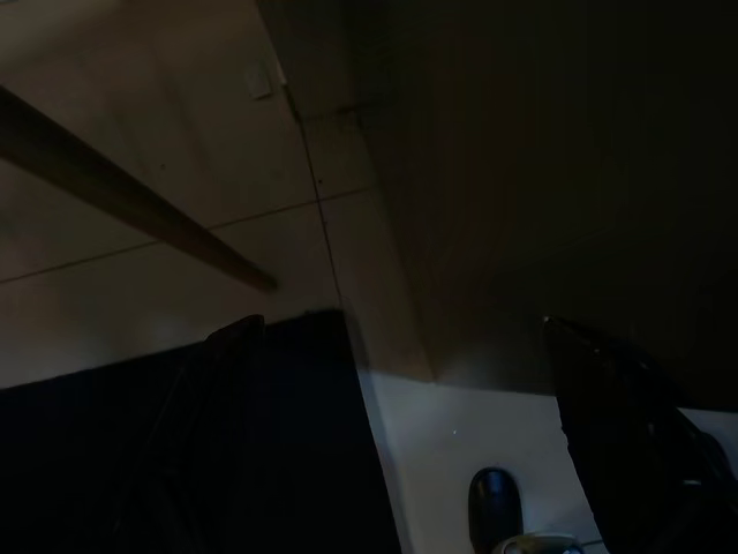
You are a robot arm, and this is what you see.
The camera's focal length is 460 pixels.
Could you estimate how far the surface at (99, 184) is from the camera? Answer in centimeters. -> 26.4 centimeters
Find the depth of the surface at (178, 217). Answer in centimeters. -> 34.8 centimeters
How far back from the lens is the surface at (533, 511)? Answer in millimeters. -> 553 millimeters
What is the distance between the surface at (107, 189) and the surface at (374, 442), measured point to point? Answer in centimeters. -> 44.2 centimeters
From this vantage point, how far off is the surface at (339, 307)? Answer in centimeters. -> 61.3 centimeters
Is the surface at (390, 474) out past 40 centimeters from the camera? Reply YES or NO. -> YES
